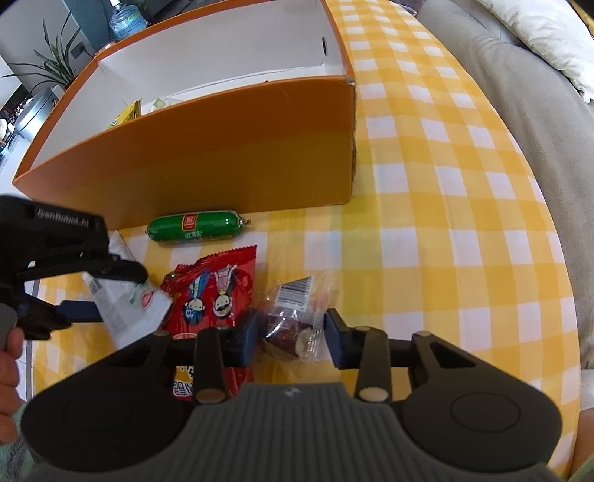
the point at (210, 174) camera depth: 17.0 cm
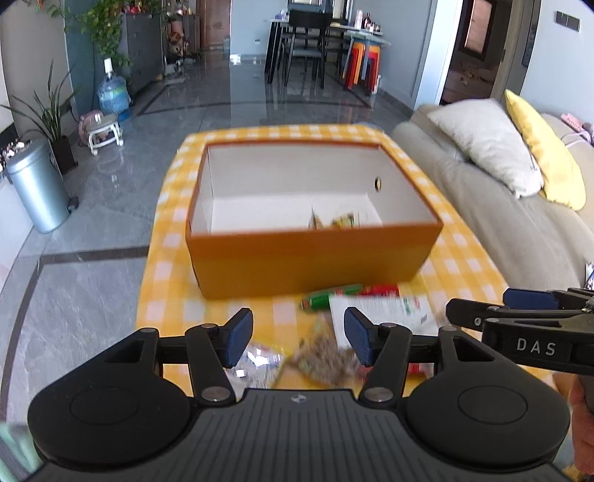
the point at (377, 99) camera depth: 243.5 cm
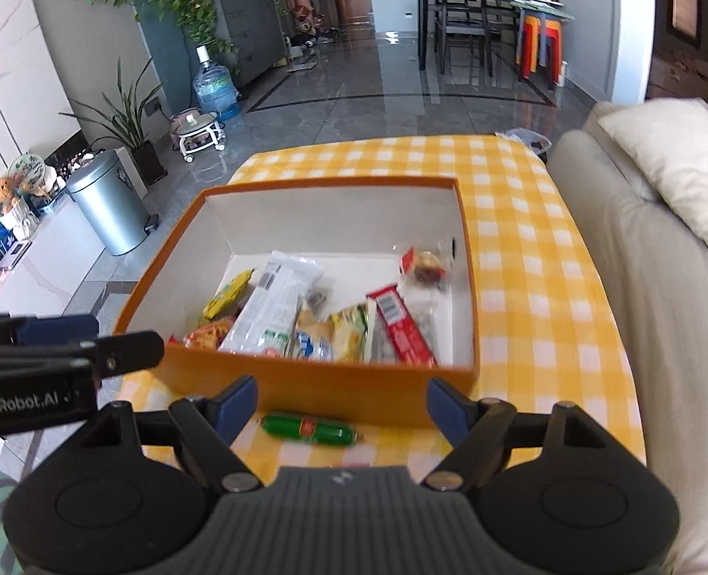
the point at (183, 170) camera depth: 162.6 cm
